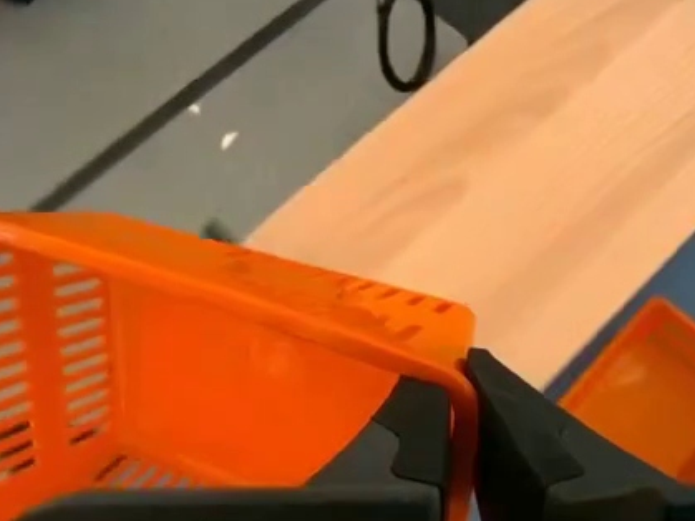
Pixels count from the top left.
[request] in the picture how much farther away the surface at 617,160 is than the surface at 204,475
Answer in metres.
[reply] 0.137 m
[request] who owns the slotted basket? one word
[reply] Unknown
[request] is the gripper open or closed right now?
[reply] closed on the basket's rim
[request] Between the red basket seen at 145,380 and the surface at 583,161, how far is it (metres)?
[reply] 0.281 m
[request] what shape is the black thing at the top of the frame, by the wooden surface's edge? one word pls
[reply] Loop
